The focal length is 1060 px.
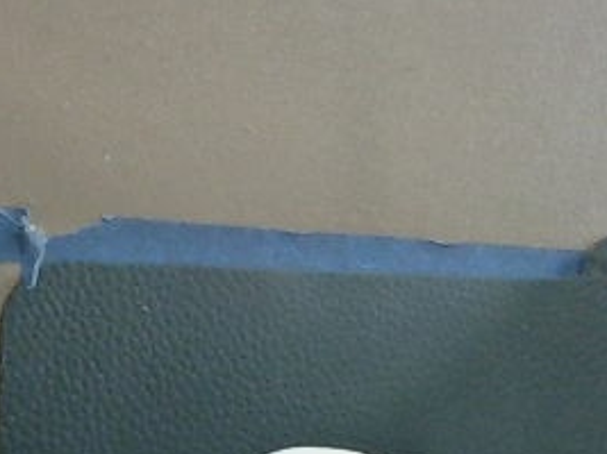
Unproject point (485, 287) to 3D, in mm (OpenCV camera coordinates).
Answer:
(34, 11, 200)

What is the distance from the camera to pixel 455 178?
206mm

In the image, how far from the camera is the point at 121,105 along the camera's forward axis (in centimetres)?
19.2

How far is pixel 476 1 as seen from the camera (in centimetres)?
21.5

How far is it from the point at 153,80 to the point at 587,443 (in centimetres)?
10.3

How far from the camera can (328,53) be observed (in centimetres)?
20.5

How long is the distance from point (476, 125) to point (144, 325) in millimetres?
77

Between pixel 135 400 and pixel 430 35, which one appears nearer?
pixel 135 400

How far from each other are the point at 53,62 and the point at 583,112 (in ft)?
0.345

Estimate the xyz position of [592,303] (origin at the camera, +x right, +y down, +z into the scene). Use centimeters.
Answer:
(5.4, 1.4, 20.0)

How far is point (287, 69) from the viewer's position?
7.94 inches

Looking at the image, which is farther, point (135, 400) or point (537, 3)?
point (537, 3)

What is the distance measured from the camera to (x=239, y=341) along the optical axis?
7.38 inches

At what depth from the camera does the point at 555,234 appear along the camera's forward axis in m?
0.210

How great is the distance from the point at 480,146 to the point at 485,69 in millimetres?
16

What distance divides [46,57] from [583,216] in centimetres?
10.8

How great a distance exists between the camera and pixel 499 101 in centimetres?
21.2

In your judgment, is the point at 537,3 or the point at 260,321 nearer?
the point at 260,321

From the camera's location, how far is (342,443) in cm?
18.8

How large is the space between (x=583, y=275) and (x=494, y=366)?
27 mm

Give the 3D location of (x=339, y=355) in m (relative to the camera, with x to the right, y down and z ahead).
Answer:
(0.007, 0.023, 0.192)
